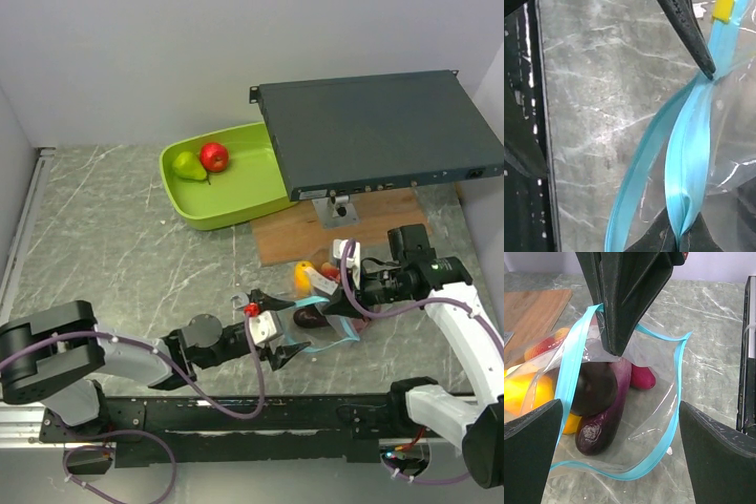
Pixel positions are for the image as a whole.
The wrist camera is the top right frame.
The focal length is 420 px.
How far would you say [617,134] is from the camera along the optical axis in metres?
0.322

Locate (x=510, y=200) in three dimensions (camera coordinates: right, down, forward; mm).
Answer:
(-90, 58, 332)

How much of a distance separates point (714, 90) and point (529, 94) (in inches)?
9.14

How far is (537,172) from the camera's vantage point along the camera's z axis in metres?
0.176

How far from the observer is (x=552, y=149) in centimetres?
33.5

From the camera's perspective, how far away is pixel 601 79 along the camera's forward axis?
13.31 inches

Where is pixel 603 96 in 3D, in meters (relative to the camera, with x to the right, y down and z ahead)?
(-0.019, -0.022, 0.334)

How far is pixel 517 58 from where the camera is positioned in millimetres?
364

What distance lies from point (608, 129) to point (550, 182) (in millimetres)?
59

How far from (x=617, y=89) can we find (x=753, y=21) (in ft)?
0.378

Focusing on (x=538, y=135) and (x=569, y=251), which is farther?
(x=538, y=135)

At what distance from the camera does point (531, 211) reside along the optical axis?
12.80 inches

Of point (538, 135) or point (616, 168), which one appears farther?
point (538, 135)

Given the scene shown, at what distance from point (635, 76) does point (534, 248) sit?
15.1cm

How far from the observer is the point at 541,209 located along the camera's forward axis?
0.323m

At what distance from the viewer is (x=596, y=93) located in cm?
33.6

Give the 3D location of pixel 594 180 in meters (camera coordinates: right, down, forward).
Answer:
(-0.026, 0.041, 0.318)

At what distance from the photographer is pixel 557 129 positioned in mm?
338

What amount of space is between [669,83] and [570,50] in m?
0.088

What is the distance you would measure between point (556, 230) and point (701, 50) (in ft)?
0.696
